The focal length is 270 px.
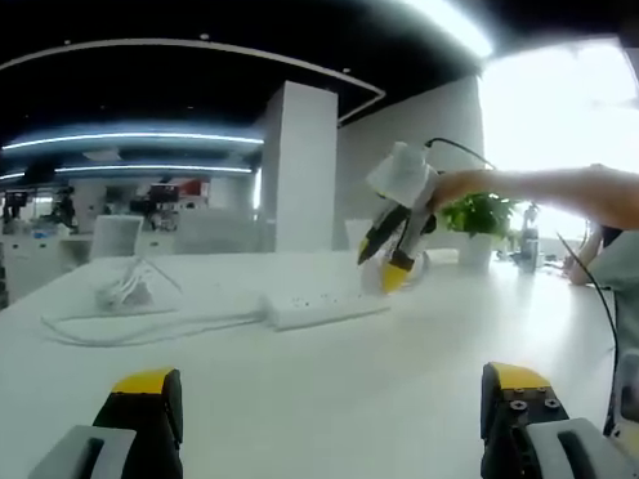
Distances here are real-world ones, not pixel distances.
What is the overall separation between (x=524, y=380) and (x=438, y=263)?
0.912 m

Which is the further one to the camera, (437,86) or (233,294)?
(437,86)

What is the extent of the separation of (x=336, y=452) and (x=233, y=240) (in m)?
1.153

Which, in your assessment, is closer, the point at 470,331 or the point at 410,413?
the point at 410,413

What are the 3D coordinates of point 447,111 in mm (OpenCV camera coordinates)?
(1237, -1249, 2234)

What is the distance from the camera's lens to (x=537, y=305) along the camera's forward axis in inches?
16.26

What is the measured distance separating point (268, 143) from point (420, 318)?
315.5 centimetres

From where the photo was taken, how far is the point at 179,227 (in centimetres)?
113.8

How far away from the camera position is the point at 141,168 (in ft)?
11.961

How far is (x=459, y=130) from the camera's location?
2147 millimetres

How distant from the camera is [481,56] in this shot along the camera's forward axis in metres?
1.770

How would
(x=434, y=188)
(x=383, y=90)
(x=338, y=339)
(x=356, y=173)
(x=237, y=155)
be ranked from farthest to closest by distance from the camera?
(x=237, y=155)
(x=356, y=173)
(x=383, y=90)
(x=434, y=188)
(x=338, y=339)

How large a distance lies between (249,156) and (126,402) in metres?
4.901

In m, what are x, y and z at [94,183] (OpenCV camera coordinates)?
(-3.620, -0.909, 3.218)

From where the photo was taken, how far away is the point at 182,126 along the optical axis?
146.66 inches

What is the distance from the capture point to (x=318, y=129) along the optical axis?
10.202 ft

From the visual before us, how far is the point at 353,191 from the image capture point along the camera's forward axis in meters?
3.543

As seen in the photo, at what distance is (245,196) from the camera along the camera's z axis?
4546 mm

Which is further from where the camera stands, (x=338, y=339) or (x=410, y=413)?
(x=338, y=339)

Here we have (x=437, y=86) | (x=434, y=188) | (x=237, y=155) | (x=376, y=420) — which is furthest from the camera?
(x=237, y=155)

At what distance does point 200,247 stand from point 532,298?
1.237 metres

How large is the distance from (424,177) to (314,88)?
127.04 inches

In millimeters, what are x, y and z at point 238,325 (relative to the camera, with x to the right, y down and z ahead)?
(-102, 108, 323)
